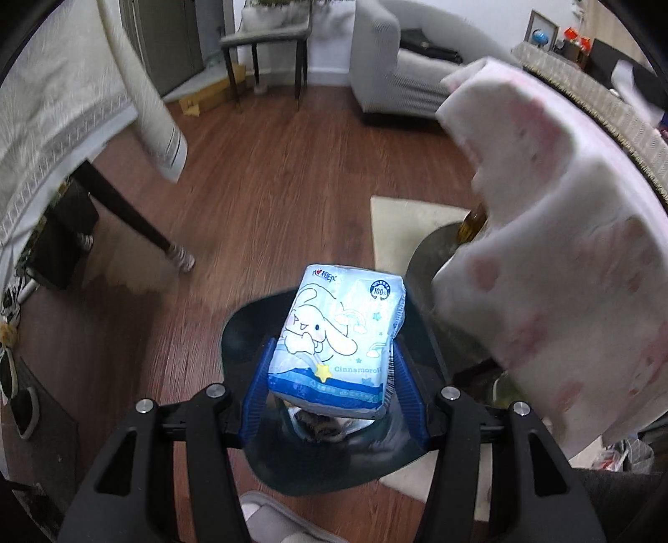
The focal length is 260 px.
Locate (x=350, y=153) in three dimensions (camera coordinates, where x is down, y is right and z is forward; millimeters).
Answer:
(-458, 69, 877)

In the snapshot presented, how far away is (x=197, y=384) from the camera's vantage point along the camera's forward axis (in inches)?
18.69

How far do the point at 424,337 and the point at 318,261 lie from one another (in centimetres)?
40.8

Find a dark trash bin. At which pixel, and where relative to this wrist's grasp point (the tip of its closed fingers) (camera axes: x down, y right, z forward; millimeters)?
(238, 334), offset (34, -109, 152)

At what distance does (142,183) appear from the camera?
0.796m

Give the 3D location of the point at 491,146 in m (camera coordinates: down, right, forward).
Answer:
(-0.113, 0.139, 0.171)

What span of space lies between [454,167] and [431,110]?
0.270 meters

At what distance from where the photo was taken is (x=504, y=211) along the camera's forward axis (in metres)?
0.178

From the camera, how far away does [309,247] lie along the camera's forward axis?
2.163ft

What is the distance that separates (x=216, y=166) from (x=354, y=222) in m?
0.572

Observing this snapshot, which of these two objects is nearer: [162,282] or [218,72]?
[162,282]

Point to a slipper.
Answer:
[259, 512]

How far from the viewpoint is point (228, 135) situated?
943 millimetres

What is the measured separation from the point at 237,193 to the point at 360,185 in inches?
15.66

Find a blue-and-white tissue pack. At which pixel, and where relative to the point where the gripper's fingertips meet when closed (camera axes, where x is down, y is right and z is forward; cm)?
(340, 341), offset (-0.6, 0.4, -1.7)

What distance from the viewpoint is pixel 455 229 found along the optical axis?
53.7 centimetres

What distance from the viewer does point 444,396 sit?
72mm

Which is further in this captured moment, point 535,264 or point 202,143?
point 202,143

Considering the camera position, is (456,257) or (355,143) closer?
(456,257)

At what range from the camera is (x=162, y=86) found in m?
1.306
